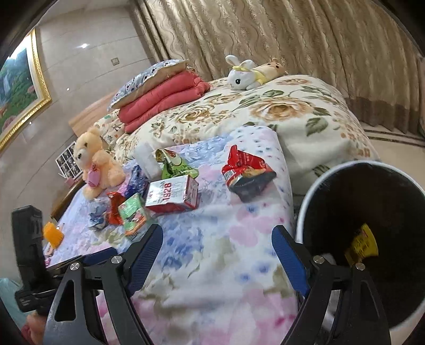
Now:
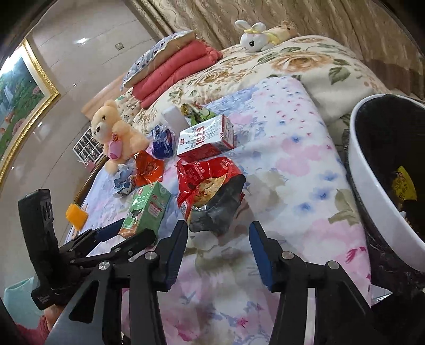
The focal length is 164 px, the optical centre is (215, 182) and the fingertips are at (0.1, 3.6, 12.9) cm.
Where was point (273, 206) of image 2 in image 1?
[219, 271]
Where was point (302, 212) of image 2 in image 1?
[243, 281]
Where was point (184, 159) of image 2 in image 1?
[152, 209]
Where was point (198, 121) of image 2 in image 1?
[168, 171]
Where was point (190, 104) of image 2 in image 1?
[165, 151]
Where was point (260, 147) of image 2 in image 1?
[218, 214]
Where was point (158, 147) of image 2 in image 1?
[132, 189]
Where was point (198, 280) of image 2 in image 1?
[155, 321]
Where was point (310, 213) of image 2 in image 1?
[249, 283]
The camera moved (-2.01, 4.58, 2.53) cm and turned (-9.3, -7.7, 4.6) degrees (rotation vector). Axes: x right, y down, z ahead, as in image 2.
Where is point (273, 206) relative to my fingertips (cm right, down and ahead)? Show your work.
In image 1: (219, 271)
Lens distortion: too large to triangulate
Depth ≈ 13.9 cm
Right of the camera ≈ 5.1 cm
Down from the camera ≈ 2.2 cm
From the fingertips = (right, down, depth) - fingertips = (5.1, 2.2, 13.9) - (0.1, 3.6, 12.9) = (5.0, -1.4, 1.0) cm
Between the fingers? maybe
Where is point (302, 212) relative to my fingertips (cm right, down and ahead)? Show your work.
In image 1: (243, 281)
Lens distortion: too large to triangulate
Depth ≈ 12.0 cm
Right of the camera ≈ 7.2 cm
Down from the camera ≈ 2.5 cm
From the fingertips = (right, down, depth) - fingertips = (7.2, 2.5, 12.0) - (0.1, 3.6, 12.9) = (7.1, -1.1, -0.9) cm
Between the fingers? no
